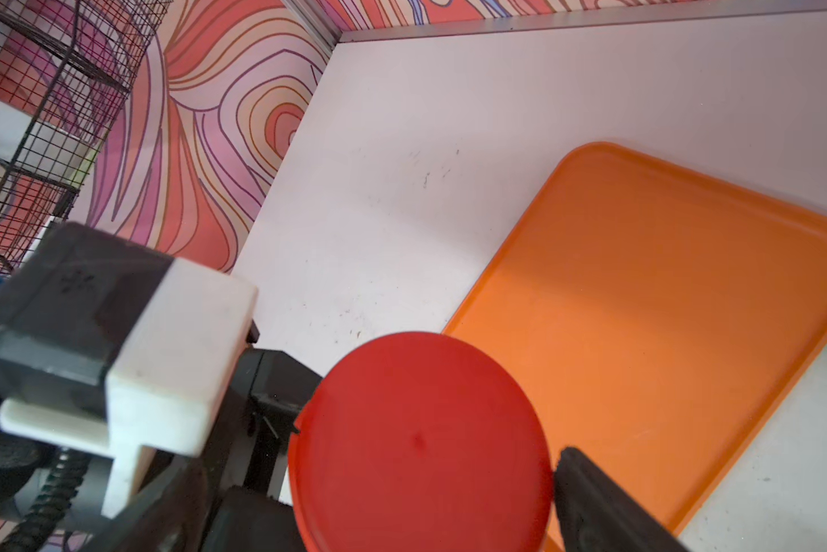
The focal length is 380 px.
toward the red lid, the camera-relative depth direction for the orange tray at column 665, row 292: closer
Looking at the gripper, you'd find the orange tray at column 665, row 292 off to the right in this shot.
direction to move the orange tray at column 665, row 292 to reach the red lid, left or right: left
Sliding the orange tray at column 665, row 292 over to the red lid would move it in the image in this vertical direction: down.
